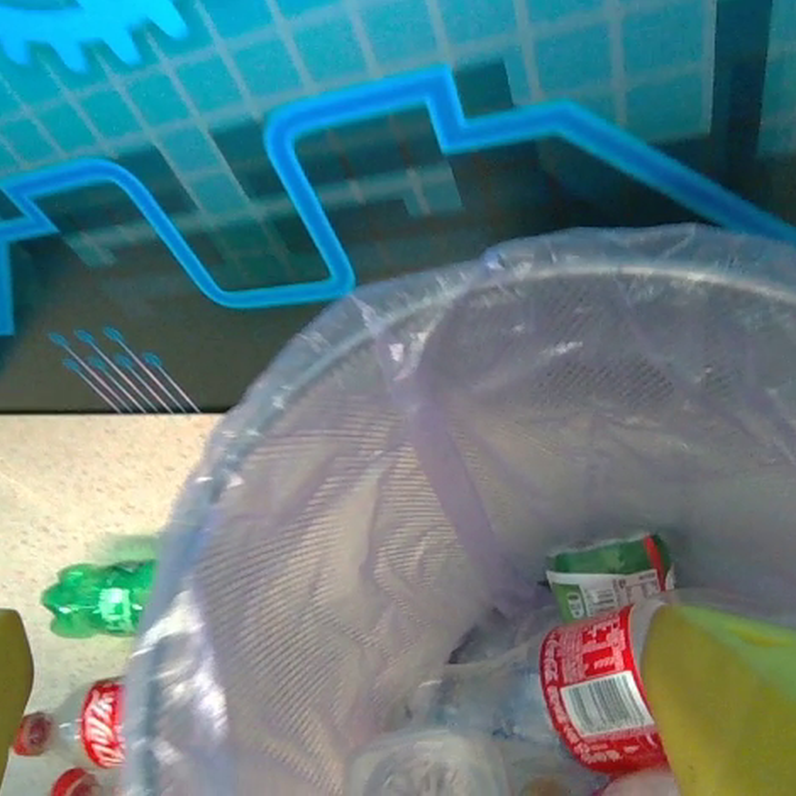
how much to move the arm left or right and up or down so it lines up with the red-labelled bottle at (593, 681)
4.3 inches right and 6.0 inches down
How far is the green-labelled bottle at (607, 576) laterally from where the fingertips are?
5.4 inches right
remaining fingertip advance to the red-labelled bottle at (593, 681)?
4.8 inches
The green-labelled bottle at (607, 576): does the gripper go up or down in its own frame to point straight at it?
down
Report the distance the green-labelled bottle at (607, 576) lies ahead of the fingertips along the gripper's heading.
7.4 inches
